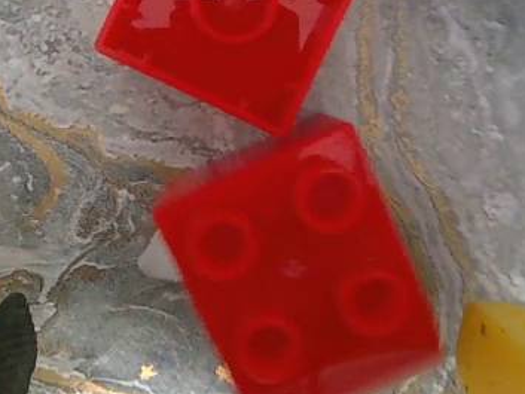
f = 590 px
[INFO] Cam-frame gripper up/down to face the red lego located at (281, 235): up
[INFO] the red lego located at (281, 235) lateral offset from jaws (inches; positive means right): 0.2
